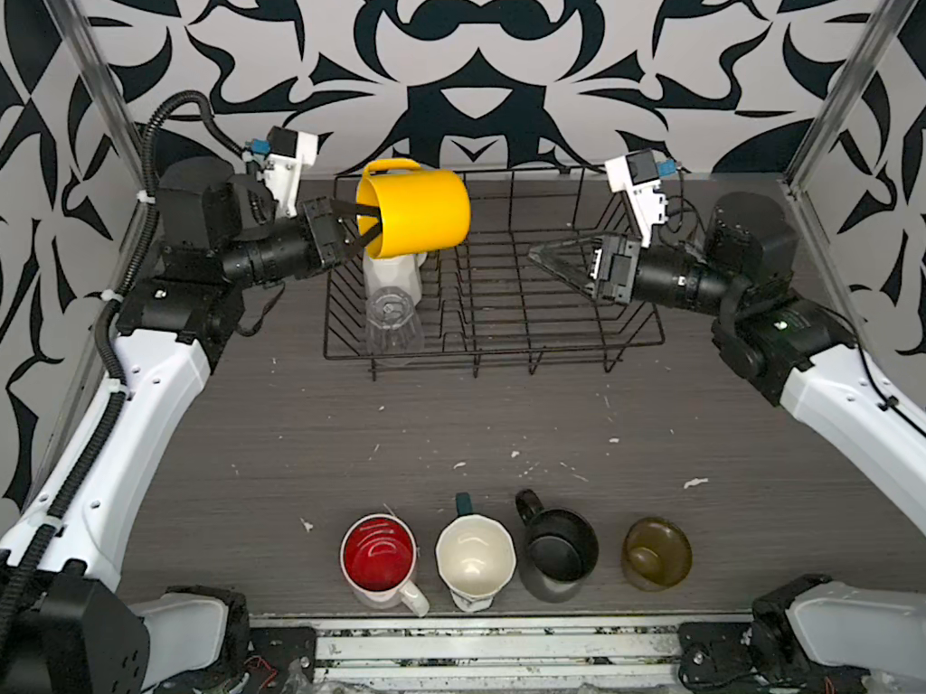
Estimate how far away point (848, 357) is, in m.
0.537
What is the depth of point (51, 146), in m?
0.999
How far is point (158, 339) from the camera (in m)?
0.523
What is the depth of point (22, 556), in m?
0.406
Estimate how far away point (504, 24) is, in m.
1.054
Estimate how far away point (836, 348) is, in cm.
54.4
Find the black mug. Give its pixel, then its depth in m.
(562, 545), 0.830 m
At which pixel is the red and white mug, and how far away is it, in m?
(377, 550), 0.815 m
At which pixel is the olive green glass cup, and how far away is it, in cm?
(656, 550), 82.2 cm
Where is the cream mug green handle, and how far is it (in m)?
(477, 557), 0.810 m
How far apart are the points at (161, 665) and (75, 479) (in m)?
0.220
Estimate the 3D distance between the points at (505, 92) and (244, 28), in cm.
42.7
